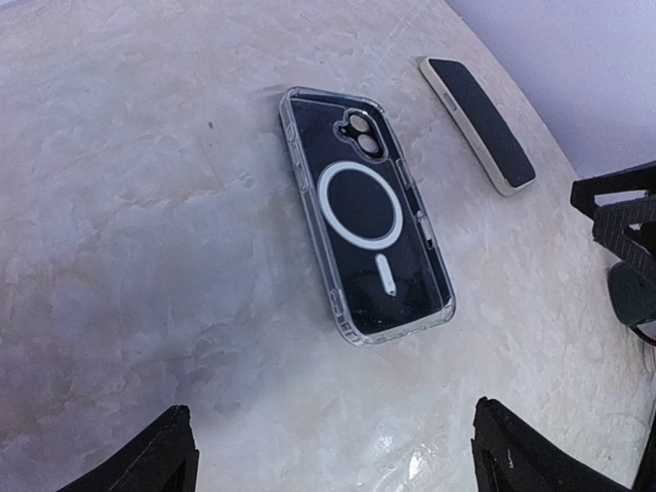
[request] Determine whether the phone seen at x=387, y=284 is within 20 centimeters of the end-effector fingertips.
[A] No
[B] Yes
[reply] [B] Yes
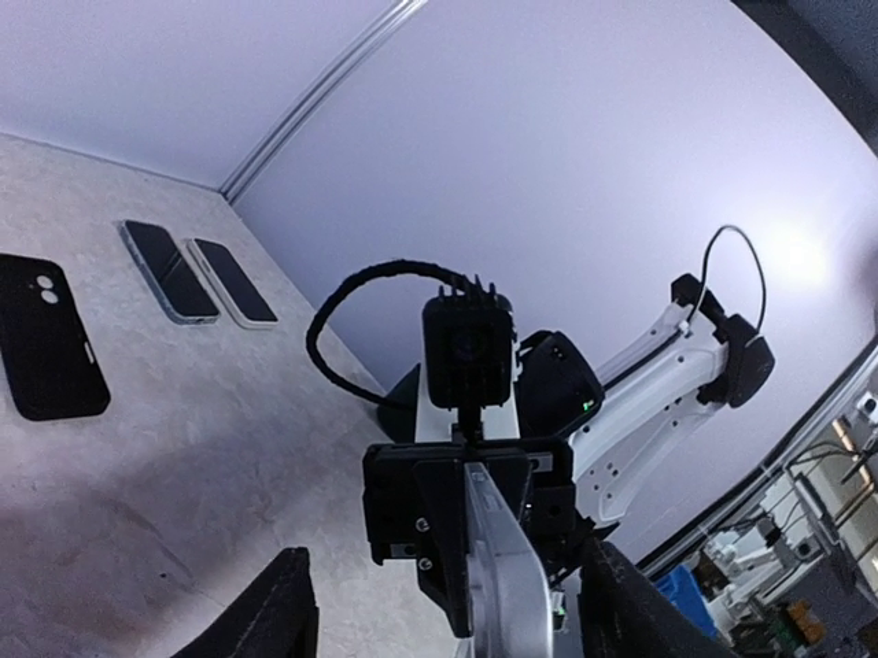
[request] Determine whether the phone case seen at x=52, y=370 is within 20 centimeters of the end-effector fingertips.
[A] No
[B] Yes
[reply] [A] No
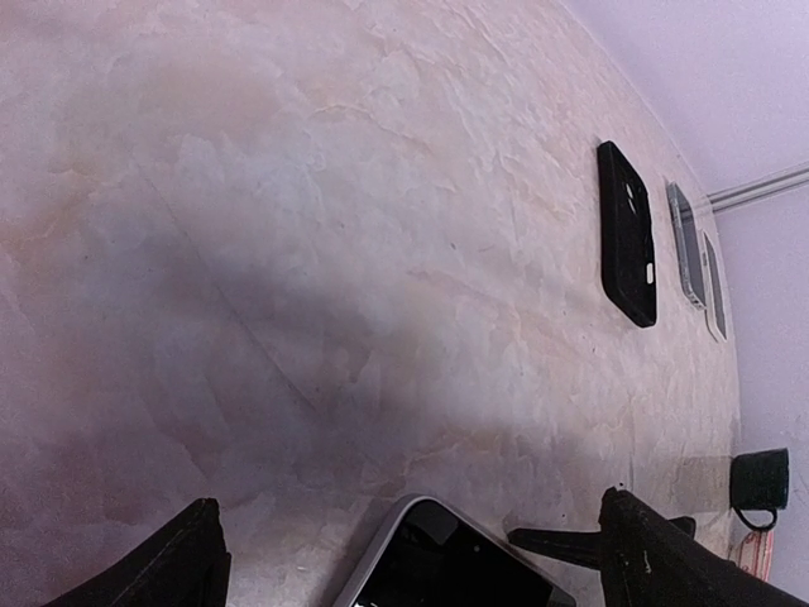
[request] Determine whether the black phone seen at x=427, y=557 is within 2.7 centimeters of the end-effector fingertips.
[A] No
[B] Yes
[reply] [A] No
